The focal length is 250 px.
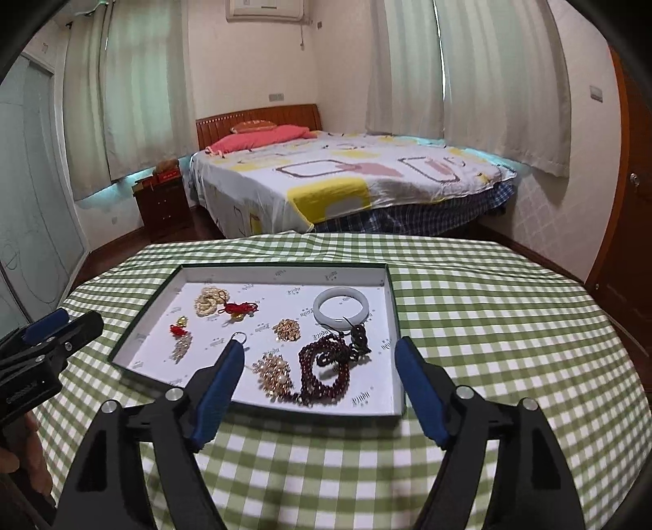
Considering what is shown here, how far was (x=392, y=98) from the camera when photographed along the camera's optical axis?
1478 mm

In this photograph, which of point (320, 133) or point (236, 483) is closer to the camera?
point (236, 483)

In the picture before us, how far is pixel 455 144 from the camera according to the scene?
1.300 m

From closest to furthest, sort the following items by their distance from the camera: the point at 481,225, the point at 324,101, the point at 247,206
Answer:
the point at 247,206 → the point at 481,225 → the point at 324,101

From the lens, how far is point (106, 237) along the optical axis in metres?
1.793

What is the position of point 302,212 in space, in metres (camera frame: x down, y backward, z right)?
(-0.147, -0.531, -0.033)

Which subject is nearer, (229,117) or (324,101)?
(229,117)

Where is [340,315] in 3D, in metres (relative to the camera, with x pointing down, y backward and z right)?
(0.043, -0.302, 0.027)

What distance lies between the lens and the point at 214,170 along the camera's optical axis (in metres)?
1.128

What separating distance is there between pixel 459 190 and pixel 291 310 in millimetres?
863

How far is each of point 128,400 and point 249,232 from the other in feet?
2.202

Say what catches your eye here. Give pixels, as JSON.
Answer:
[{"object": "bangle", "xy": [342, 308]}, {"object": "tray", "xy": [391, 322]}]

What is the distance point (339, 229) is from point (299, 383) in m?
0.440

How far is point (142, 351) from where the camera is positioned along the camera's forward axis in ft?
0.865

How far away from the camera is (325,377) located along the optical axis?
232mm

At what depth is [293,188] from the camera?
0.541m

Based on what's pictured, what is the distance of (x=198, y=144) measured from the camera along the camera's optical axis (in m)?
1.898

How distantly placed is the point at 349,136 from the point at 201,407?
2.225 meters
